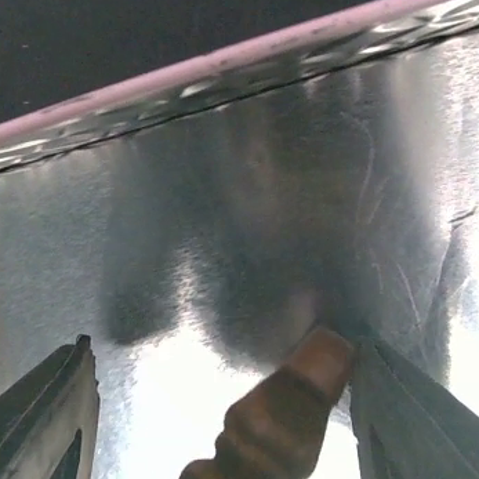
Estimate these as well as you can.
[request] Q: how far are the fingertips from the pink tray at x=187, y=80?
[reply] 59 millimetres.
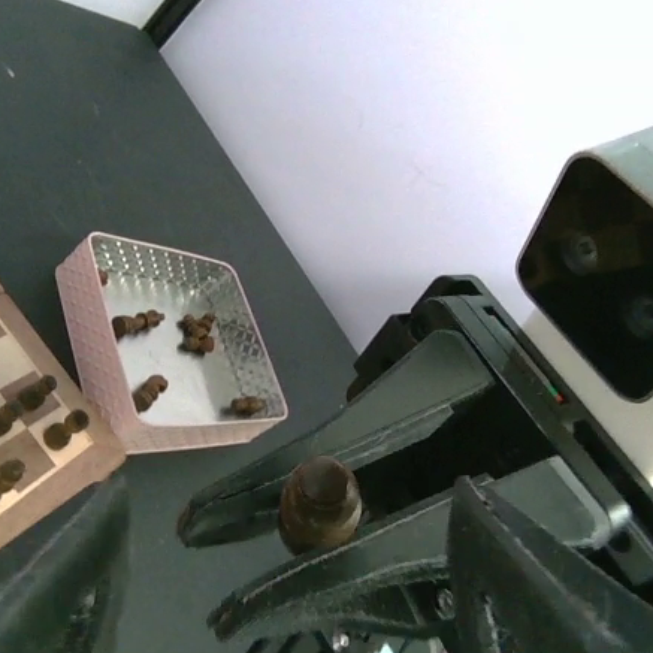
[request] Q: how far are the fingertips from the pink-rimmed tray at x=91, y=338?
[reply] 372 millimetres.
